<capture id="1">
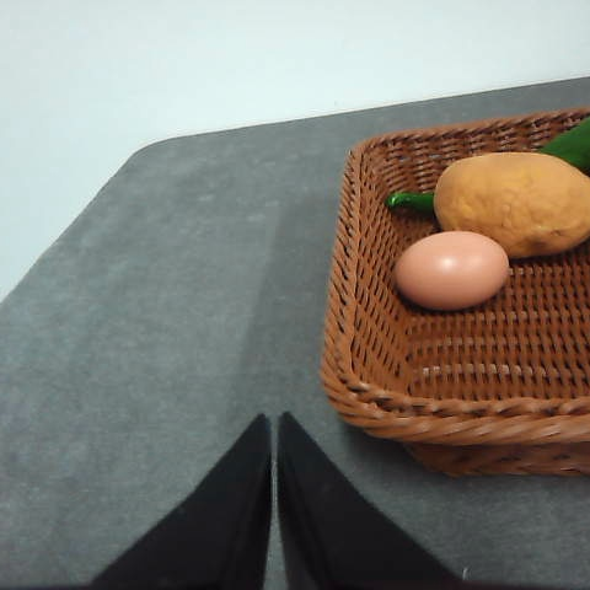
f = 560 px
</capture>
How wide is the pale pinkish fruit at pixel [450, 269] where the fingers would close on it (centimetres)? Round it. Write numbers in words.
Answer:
six centimetres
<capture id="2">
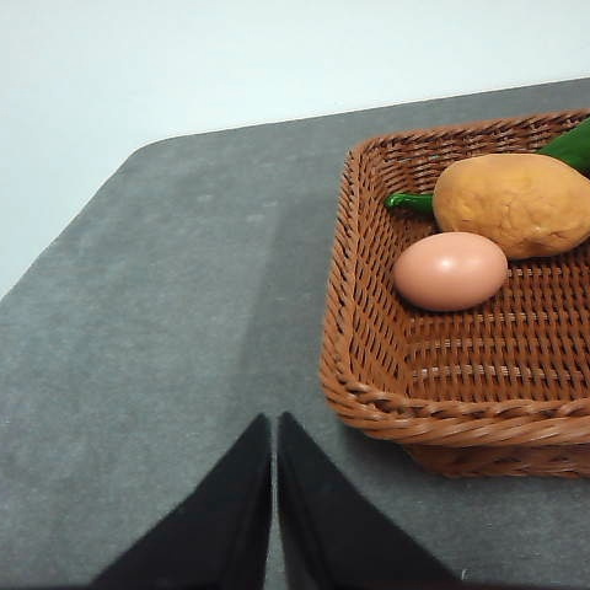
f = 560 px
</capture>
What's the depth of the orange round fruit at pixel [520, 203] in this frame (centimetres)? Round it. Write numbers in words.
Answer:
thirty-one centimetres
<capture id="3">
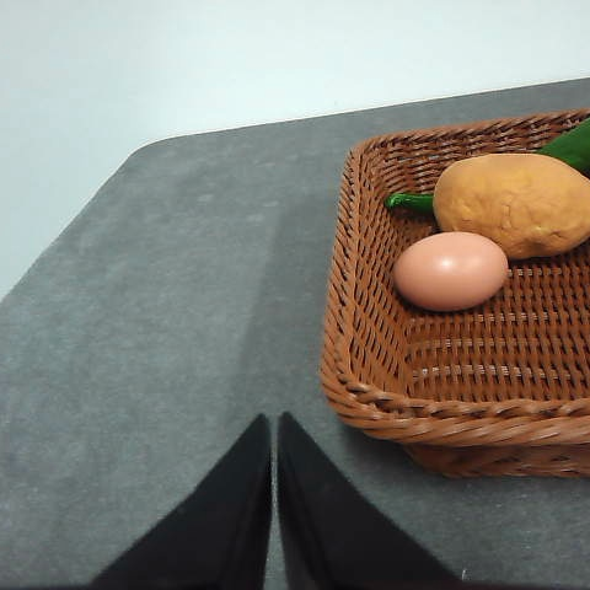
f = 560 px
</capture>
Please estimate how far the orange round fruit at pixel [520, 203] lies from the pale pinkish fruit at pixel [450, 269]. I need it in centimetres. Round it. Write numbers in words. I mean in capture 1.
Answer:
six centimetres
